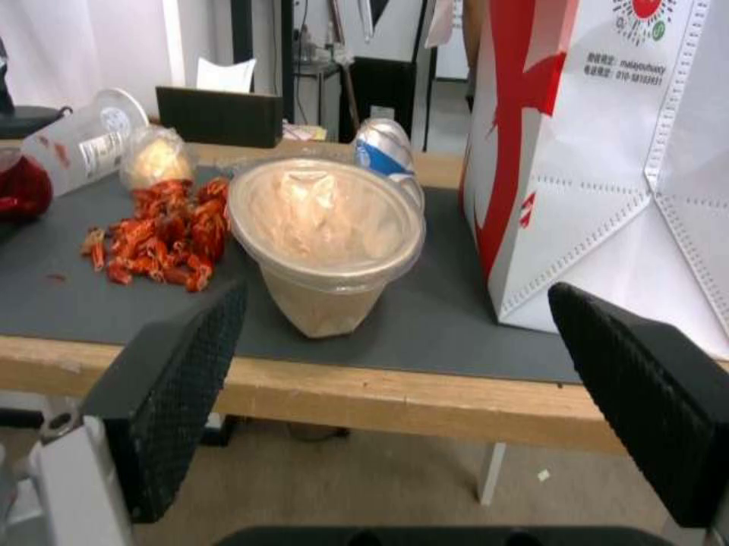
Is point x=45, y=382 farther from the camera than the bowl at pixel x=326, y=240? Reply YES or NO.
NO
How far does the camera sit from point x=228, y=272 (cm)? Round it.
34 cm from the camera.
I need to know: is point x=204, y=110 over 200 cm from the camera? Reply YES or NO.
NO
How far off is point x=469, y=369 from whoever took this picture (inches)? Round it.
I'd say 10 in.
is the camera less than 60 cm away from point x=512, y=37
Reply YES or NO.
YES
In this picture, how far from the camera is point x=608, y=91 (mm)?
I'd estimate 247 mm.
